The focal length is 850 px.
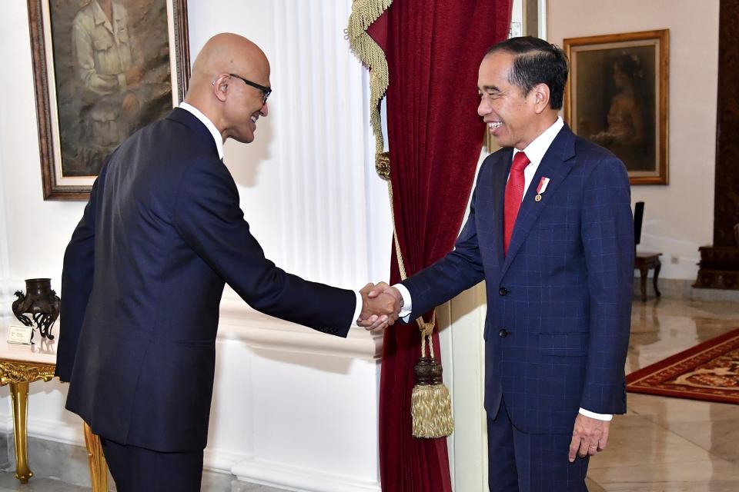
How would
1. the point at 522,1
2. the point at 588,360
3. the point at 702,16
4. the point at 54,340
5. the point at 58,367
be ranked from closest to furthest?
1. the point at 588,360
2. the point at 58,367
3. the point at 522,1
4. the point at 54,340
5. the point at 702,16

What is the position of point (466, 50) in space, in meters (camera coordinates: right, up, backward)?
(0.39, 0.79, -3.44)

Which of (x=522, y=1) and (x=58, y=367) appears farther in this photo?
(x=522, y=1)

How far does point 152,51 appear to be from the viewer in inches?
175

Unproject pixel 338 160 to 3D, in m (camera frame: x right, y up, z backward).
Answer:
(-0.14, 0.39, -3.81)

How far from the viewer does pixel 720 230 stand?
10750 mm

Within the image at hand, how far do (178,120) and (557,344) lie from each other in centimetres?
138

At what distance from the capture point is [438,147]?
3533 millimetres

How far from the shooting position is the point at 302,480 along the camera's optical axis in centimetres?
395

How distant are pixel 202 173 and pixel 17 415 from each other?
2.95m

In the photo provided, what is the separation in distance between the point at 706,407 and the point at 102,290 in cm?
502

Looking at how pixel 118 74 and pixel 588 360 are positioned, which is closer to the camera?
pixel 588 360

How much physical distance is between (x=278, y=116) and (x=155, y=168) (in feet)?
4.89

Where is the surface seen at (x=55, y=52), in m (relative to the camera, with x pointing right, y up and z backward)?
(-1.82, 1.12, -4.91)

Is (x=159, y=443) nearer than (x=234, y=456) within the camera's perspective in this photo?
Yes

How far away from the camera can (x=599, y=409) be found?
2.50m

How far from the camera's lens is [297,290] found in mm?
2893

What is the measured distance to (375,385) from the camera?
12.4 ft

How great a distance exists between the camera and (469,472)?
12.7 ft

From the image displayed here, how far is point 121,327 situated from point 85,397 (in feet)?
1.01

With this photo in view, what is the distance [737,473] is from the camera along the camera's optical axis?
4.94 m

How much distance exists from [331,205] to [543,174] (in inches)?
55.6

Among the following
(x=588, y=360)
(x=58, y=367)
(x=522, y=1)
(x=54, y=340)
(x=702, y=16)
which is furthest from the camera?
(x=702, y=16)
